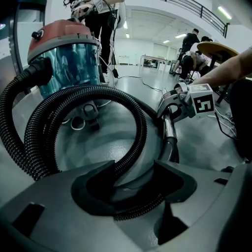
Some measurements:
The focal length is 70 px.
Question: How far does the spot at (132, 133) lie from the point of view of this shot in centimetres?
Answer: 30.2 centimeters

Question: Estimate the camera's range to the spot at (197, 157). (in centimetres)
Answer: 21.6 centimeters

Question: Between the spot at (127, 81) and the spot at (75, 85), what's closest to the camera?
Answer: the spot at (75, 85)

Question: What distance is the spot at (177, 80) from the camera at in centimetres?
Answer: 127.5 centimeters

